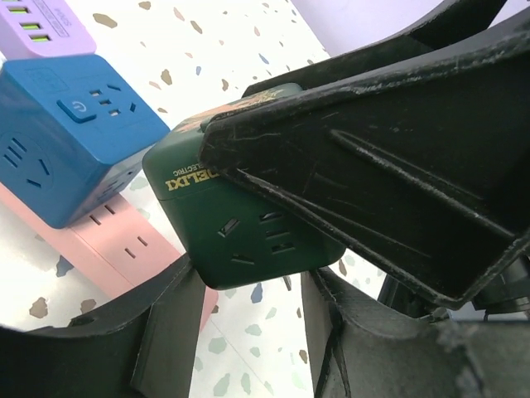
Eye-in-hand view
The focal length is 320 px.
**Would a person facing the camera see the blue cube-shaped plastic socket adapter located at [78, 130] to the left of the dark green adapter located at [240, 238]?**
no

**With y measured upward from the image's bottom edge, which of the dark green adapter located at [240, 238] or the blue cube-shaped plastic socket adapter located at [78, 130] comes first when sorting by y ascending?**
the dark green adapter

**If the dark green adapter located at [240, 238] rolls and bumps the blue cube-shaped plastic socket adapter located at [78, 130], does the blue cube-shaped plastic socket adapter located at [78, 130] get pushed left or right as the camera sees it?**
left

